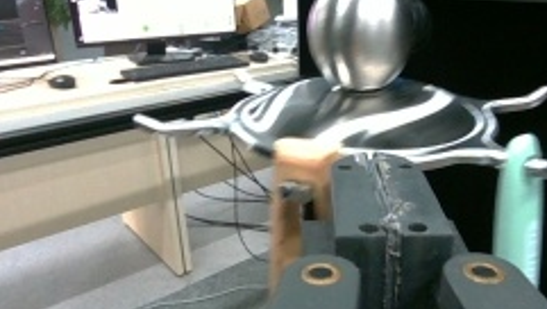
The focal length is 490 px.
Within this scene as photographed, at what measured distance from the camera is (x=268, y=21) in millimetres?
2201

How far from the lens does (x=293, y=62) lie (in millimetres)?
1872

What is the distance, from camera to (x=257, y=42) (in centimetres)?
209.9

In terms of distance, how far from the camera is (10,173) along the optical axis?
1.487 meters

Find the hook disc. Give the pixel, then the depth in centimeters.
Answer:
[362, 119], 13.8 centimeters

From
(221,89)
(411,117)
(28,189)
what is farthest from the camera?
(28,189)

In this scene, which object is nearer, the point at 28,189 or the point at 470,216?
the point at 470,216

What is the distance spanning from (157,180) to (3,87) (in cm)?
55.4

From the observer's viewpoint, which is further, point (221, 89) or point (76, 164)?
point (76, 164)

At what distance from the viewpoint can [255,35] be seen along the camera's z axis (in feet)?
7.033

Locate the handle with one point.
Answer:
(305, 194)

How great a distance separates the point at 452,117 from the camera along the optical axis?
14.0 centimetres

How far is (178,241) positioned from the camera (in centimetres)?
189.7

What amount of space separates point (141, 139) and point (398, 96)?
1621 millimetres

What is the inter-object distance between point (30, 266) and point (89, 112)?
1213 millimetres

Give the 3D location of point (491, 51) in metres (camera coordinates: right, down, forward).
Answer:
(0.558, -0.265, 1.204)

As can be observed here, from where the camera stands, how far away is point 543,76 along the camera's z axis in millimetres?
1109

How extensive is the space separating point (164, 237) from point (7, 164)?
656 millimetres

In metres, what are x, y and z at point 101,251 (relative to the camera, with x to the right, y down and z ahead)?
(-0.713, 0.406, 2.155)
